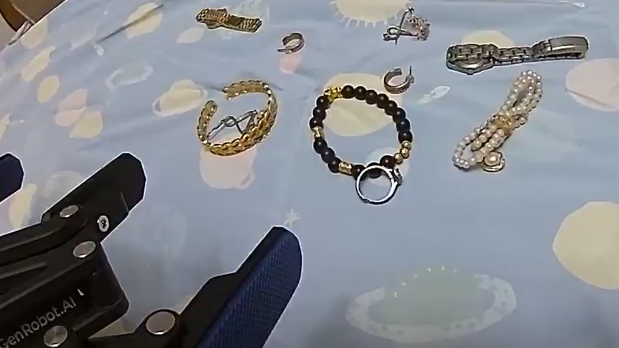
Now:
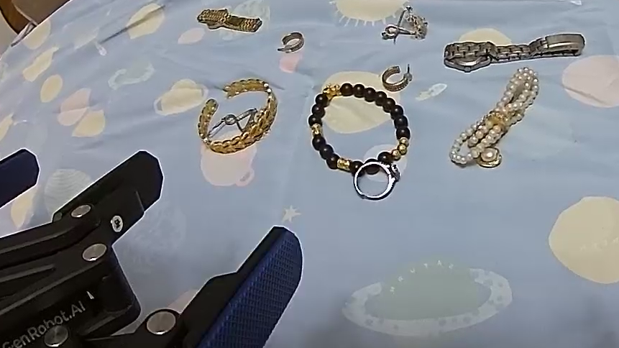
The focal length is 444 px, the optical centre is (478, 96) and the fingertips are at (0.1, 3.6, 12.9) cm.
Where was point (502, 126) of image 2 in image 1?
[505, 130]
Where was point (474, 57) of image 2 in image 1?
[476, 60]
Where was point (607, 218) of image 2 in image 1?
[611, 223]
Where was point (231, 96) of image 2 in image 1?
[230, 97]
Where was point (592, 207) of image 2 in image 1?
[596, 212]
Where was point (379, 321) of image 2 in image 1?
[382, 327]
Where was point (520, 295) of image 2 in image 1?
[524, 301]
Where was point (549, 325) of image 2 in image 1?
[553, 330]
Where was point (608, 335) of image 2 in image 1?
[612, 340]
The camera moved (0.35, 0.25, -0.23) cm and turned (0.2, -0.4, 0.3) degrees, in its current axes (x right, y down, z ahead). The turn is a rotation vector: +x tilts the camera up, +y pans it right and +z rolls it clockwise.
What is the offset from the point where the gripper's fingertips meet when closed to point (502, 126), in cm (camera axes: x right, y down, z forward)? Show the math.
In image 1: (505, 130)
Lens distortion: small
Without the rotation = (505, 130) rotated by (-0.2, 0.4, -0.3) degrees = (508, 131)
Parallax in x = 508 - 502 = 6 px, too small to triangulate
Depth ~ 23.6 cm
Right of the camera = (x - centre x) * depth / focal length = (502 - 478) * 23.6 / 444 = 1.3 cm
Down from the camera = (y - centre y) * depth / focal length = (126 - 96) * 23.6 / 444 = 1.6 cm
Offset = (right, down, depth) - fingertips = (1.3, 1.6, 23.6) - (0.1, 3.6, 12.9) = (1.2, -2.0, 10.7) cm
Between the fingers? no
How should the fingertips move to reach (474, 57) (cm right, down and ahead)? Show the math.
In image 1: (476, 60)
Lens distortion: small
Without the rotation = (476, 60) rotated by (-0.2, 0.4, -0.3) degrees = (479, 62)
Parallax in x = 479 - 474 = 5 px, too small to triangulate
Depth ~ 27.9 cm
Right of the camera = (x - centre x) * depth / focal length = (474 - 478) * 27.9 / 444 = -0.3 cm
Down from the camera = (y - centre y) * depth / focal length = (57 - 96) * 27.9 / 444 = -2.5 cm
Offset = (right, down, depth) - fingertips = (-0.3, -2.5, 27.9) - (0.1, 3.6, 12.9) = (-0.4, -6.1, 15.0) cm
Between the fingers? no
